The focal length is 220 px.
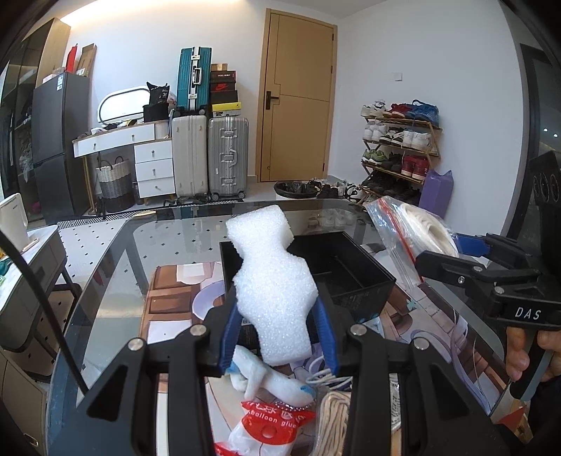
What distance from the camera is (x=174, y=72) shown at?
1470 mm

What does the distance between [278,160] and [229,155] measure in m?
0.846

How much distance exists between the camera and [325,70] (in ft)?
6.644

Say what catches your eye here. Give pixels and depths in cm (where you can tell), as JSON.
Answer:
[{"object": "red-labelled bag", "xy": [270, 428]}, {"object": "black open box", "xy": [351, 277], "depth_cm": 28.2}]

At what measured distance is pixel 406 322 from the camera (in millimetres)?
240

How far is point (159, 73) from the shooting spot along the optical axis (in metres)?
1.421

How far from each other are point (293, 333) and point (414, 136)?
1.593m

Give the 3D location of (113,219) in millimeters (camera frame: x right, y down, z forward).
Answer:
(-1420, -119, 1440)

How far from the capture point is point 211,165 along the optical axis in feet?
5.664

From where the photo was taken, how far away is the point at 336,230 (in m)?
0.498

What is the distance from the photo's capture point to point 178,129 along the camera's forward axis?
1.471m

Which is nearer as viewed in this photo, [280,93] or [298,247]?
[298,247]

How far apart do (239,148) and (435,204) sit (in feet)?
5.209

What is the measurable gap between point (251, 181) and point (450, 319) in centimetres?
235.0

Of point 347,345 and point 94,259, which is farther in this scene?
point 94,259

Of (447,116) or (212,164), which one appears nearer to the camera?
(447,116)

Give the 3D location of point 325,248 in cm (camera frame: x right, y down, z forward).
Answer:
(6.6, 2.1, 30.7)

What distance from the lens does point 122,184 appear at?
1.513 m
